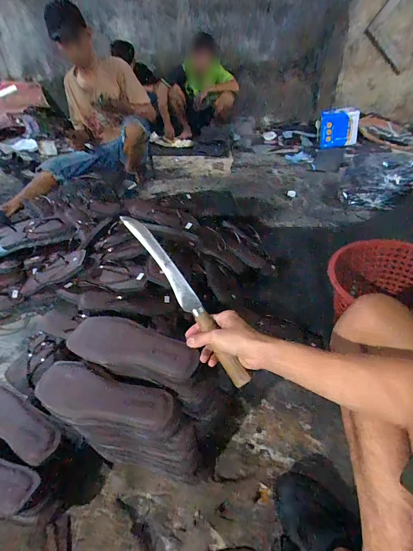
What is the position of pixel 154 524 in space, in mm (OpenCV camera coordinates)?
(-89, 427, 520)

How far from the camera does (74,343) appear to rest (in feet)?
1.720

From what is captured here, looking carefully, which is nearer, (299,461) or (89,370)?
(89,370)

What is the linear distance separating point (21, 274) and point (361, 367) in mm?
997

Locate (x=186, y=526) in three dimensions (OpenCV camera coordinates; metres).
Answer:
(-0.034, 0.427, 0.515)

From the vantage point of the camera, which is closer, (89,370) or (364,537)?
(364,537)

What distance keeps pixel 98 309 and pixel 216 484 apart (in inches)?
19.22

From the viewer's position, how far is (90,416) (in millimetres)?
466

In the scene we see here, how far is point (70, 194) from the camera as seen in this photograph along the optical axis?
5.454 feet

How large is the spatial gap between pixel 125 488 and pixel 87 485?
0.069m

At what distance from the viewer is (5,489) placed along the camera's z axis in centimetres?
49.5

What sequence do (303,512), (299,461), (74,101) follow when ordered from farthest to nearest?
(74,101) > (299,461) > (303,512)

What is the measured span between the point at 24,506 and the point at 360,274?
32.30 inches

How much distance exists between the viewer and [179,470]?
0.575 m

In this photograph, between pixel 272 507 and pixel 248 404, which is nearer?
pixel 272 507

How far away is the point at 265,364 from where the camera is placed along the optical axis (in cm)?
44.3

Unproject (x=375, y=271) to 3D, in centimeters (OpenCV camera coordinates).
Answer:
(41.0, -0.9, 73.5)

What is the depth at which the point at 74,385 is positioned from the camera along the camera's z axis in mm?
499

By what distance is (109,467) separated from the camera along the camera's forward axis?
0.577 m

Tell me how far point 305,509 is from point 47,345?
67.3 cm

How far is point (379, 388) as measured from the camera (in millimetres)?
384

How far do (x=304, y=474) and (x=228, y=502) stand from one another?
148 millimetres

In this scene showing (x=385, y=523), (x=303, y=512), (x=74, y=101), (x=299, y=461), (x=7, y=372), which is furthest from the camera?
(x=74, y=101)
